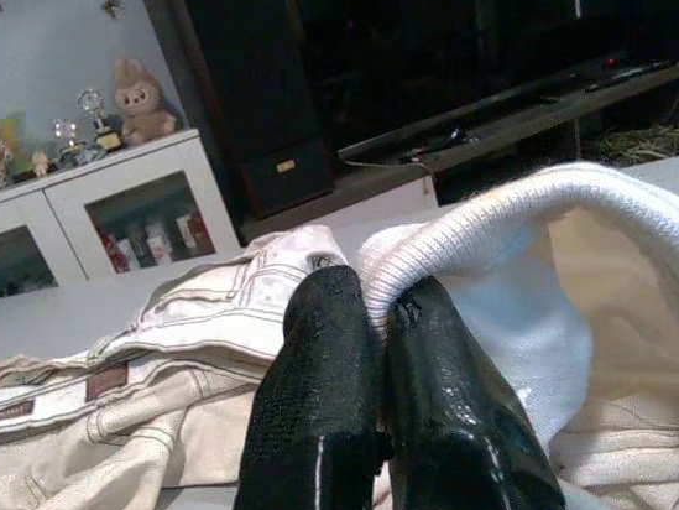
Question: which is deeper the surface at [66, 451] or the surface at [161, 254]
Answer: The surface at [161, 254]

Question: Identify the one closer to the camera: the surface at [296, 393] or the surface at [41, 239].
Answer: The surface at [296, 393]

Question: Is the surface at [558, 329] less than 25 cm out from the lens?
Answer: Yep

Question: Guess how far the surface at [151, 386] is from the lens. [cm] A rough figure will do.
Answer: 36 cm

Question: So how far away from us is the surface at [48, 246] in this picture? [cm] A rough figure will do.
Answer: 107 cm

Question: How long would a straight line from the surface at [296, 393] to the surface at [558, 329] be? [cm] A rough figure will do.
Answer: 7 cm

